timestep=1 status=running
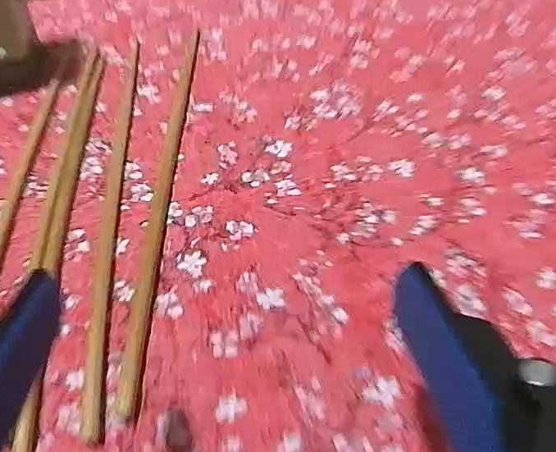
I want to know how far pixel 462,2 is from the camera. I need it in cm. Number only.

37

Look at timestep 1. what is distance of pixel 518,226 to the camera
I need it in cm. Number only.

22

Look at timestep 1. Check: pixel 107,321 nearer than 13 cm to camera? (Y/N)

N

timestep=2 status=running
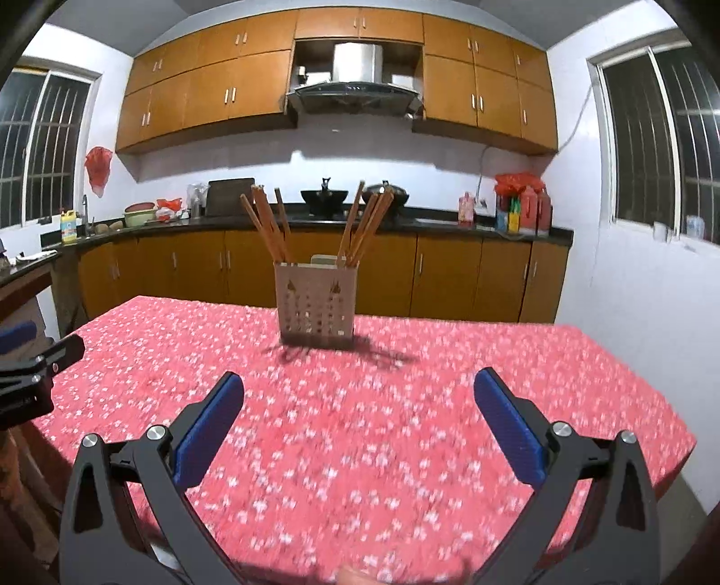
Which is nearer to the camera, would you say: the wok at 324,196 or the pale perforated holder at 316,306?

pale perforated holder

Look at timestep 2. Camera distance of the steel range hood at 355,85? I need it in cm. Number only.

138

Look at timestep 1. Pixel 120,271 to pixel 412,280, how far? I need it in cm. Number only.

14

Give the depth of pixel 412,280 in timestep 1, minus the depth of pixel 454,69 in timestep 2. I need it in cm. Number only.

-128

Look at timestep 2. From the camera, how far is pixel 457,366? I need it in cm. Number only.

43

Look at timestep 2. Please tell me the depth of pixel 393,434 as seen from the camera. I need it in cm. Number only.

28

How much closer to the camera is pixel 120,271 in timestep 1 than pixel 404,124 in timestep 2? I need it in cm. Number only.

165

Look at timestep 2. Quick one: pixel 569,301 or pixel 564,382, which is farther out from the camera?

pixel 569,301

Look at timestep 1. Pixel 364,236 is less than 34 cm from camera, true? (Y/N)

Y

